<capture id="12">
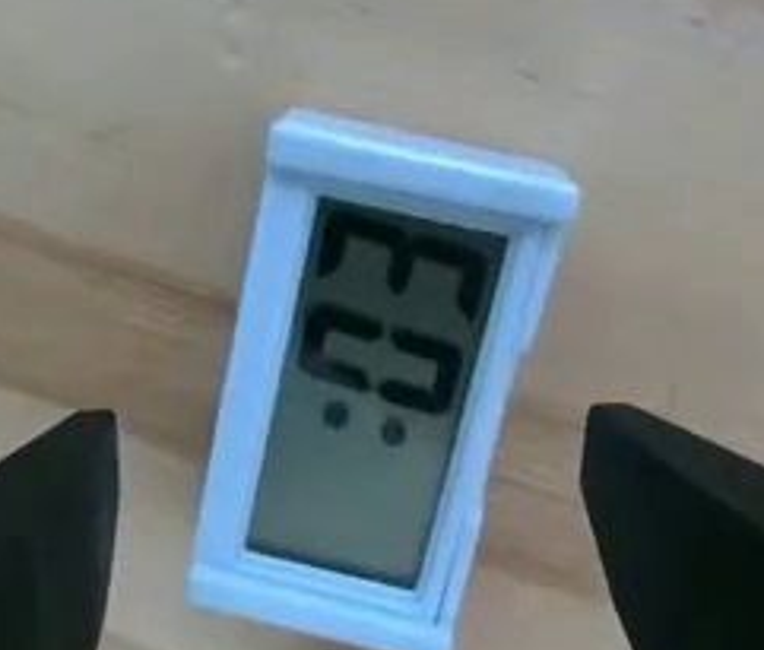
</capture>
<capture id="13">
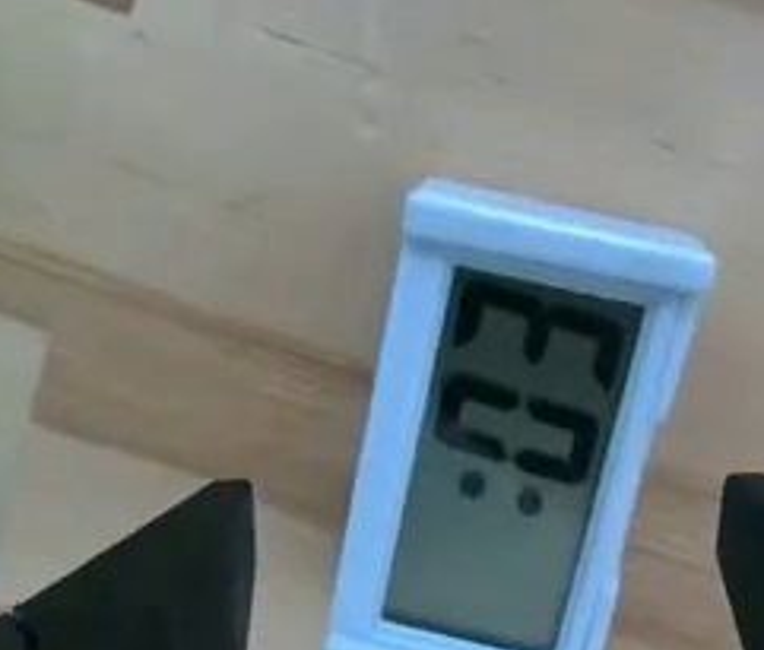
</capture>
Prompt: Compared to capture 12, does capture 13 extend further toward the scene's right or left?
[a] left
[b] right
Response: [a]

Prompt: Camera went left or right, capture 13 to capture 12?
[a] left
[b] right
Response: [b]

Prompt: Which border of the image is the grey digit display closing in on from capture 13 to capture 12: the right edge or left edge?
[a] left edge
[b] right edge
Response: [a]

